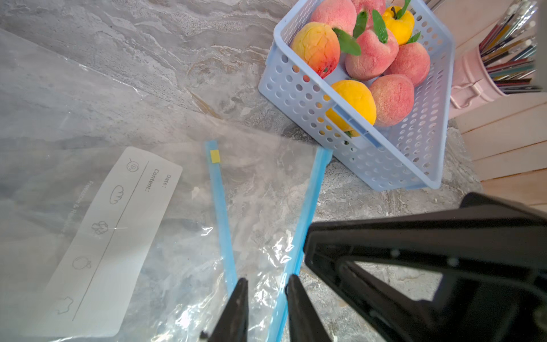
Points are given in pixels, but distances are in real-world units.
From the spot at pixel (398, 53) to the spot at pixel (496, 171) it is 35.2 cm.
The spot at pixel (496, 171) has a depth from the camera of 42.2 cm.
The distance between the lens and the spot at pixel (285, 45) is 18.5 cm.
The camera is separated from the spot at pixel (367, 117) by 23.4 cm.
